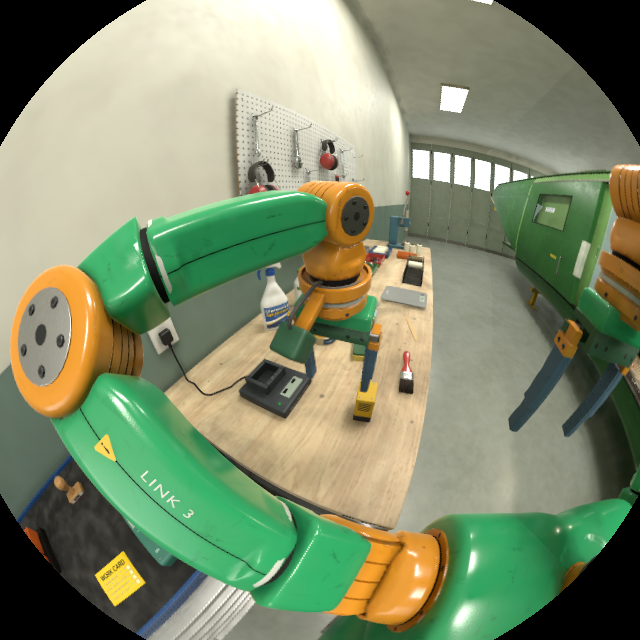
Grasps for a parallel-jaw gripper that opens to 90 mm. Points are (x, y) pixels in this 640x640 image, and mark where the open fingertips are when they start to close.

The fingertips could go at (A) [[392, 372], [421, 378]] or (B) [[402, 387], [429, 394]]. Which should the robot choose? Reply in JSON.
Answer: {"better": "A", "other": "finger_hits_object"}

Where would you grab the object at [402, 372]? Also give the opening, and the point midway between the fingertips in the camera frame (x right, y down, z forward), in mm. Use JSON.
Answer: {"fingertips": [[394, 369], [418, 381]], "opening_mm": 83, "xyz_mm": [251, 161, 592]}

